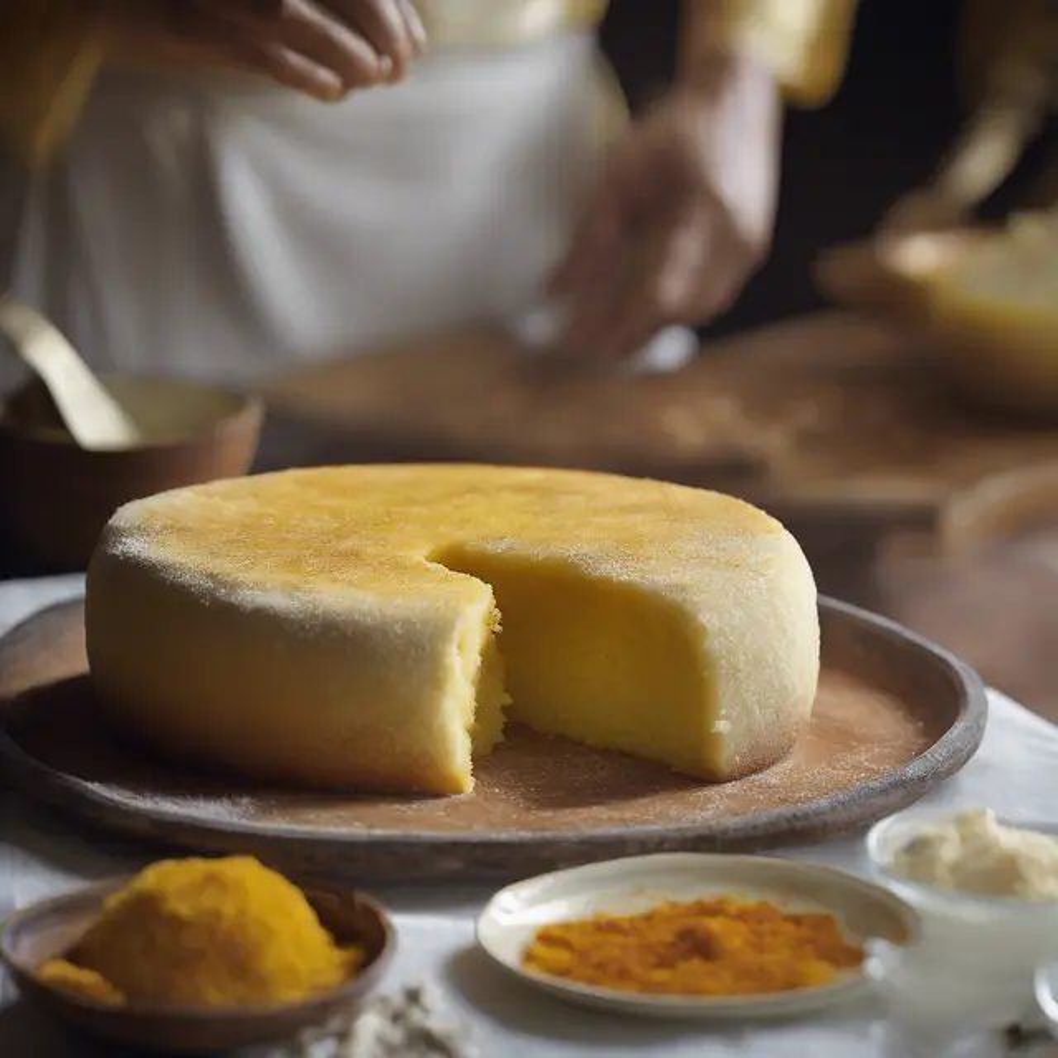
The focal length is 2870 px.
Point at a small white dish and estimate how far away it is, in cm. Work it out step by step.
Location: (690, 883)
Edges: (478, 923), (915, 923)
Span in the image = 915 - 478 = 437 px
Actual span ≈ 12.1 cm
Depth = focal length * actual span / span in the image = 2870 * 12.1 / 437 = 79.5 cm
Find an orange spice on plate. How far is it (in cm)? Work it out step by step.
Location: (698, 949)
Edges: (526, 953), (860, 949)
Span in the image = sqrt((860 - 526)^2 + (953 - 949)^2) = 334 px
Actual span ≈ 8.9 cm
Depth = focal length * actual span / span in the image = 2870 * 8.9 / 334 = 76.5 cm
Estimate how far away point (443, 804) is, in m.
0.884
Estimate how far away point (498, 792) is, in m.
0.897
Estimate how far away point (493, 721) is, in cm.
94.8
